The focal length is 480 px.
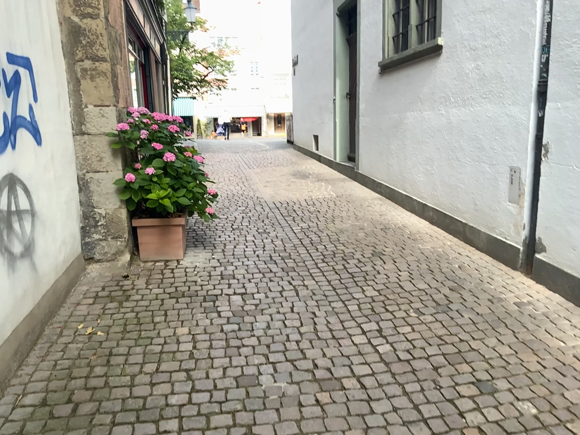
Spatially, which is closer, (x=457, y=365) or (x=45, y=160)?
(x=457, y=365)

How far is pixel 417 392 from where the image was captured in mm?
2389

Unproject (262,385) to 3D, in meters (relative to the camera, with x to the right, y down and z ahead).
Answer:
(-0.11, 0.85, 2.46)

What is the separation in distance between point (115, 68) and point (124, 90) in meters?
0.21

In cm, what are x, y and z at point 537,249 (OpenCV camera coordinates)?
(187, 23, 358)

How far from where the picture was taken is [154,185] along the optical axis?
13.0 feet

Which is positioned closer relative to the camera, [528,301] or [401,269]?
[528,301]

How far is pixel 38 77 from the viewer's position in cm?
311

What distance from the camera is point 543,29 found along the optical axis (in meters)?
3.37

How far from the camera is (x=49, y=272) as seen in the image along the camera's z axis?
314 cm

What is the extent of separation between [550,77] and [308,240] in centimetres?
253

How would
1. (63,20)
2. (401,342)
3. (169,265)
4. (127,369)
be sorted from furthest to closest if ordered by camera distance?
(169,265) → (63,20) → (401,342) → (127,369)

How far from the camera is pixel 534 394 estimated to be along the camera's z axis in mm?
2311

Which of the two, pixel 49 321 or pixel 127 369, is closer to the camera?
pixel 127 369

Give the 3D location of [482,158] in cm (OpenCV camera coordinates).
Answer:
(174, -52, 425)

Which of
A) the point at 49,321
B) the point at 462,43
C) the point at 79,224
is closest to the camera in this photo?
the point at 49,321

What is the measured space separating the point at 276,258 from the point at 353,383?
78.5 inches

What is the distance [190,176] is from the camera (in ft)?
13.9

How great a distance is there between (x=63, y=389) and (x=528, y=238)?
129 inches

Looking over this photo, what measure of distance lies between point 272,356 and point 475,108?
2.95 m

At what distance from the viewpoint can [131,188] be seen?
156 inches

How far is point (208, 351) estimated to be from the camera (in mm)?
2787

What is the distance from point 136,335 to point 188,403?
32.1 inches
